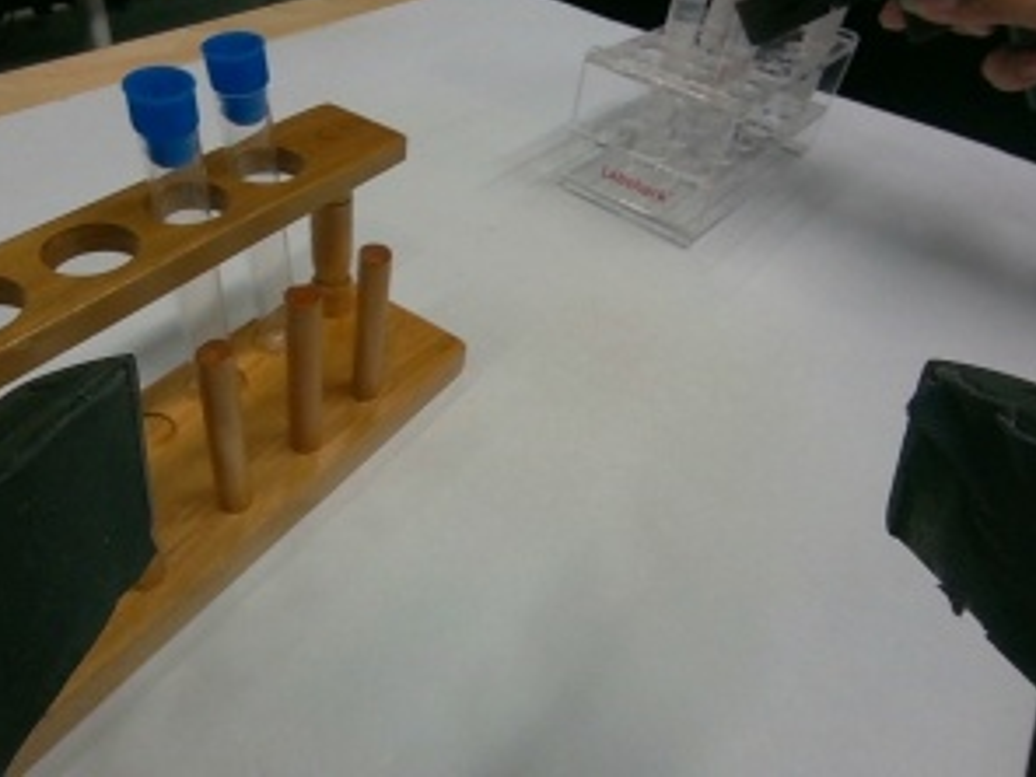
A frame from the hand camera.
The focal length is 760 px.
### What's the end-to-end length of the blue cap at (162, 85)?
0.9 inches

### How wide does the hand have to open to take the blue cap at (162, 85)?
0.6 inches

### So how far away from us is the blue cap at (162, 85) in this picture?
6.9 inches

